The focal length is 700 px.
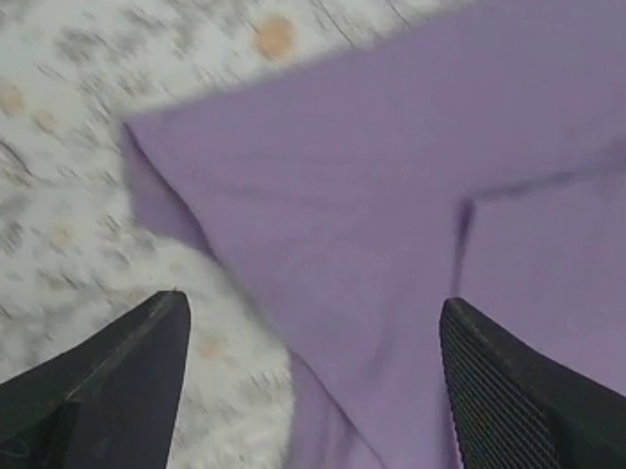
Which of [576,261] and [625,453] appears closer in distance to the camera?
[625,453]

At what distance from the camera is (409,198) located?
362 mm

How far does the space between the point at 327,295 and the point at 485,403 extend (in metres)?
0.25

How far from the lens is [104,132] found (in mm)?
334

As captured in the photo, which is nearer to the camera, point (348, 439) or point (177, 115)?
point (177, 115)

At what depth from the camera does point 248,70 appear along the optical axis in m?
0.34

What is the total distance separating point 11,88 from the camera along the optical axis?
32.5cm

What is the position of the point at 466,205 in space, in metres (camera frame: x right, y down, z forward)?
(0.081, -0.015, 0.368)

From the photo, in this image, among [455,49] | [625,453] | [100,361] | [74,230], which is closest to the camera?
[625,453]

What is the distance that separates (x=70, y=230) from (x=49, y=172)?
0.03m

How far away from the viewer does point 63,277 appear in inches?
13.23

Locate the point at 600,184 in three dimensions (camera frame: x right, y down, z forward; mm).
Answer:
(157, -27, 381)

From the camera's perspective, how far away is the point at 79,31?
328 mm

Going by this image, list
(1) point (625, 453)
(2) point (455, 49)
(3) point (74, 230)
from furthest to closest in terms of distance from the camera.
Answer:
(2) point (455, 49) → (3) point (74, 230) → (1) point (625, 453)

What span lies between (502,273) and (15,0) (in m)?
0.28

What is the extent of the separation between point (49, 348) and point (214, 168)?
0.388 feet

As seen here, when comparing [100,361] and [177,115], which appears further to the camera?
[177,115]

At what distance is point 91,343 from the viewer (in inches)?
4.43

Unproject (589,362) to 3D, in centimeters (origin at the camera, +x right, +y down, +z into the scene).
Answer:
(15.4, 7.1, 38.8)

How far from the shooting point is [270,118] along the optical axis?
347 millimetres

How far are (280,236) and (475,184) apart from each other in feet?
0.35

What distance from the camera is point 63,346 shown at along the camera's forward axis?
339 mm

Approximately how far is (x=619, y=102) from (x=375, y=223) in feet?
0.50
